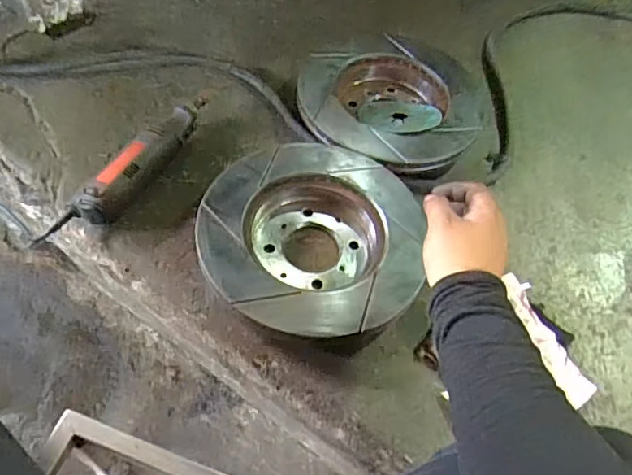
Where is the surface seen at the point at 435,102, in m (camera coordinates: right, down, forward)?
(0.169, -0.191, 0.774)

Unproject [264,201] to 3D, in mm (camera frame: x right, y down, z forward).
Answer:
(-60, -42, 631)

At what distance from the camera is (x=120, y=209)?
61.5 cm

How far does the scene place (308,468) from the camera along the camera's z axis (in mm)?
712

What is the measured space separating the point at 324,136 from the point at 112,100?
29.0 centimetres

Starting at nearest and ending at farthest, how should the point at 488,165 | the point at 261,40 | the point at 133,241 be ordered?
1. the point at 133,241
2. the point at 488,165
3. the point at 261,40

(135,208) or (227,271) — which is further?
(135,208)

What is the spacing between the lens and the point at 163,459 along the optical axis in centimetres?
50.7

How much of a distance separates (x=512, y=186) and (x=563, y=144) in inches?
5.41

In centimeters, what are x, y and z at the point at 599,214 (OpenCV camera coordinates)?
(38.0, -3.1, 72.8)

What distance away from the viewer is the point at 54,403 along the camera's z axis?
0.724 meters

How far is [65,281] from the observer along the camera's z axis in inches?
32.29

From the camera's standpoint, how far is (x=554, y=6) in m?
1.005

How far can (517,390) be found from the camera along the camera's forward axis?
12.97 inches

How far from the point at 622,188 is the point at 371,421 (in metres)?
0.510

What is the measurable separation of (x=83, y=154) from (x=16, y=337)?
294mm

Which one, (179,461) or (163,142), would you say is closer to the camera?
(179,461)

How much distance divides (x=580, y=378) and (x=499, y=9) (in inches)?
27.27

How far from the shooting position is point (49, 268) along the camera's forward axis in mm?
829

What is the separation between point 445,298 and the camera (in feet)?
1.285

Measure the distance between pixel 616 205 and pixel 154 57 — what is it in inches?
26.68

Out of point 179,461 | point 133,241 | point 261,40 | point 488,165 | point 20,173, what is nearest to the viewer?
point 179,461
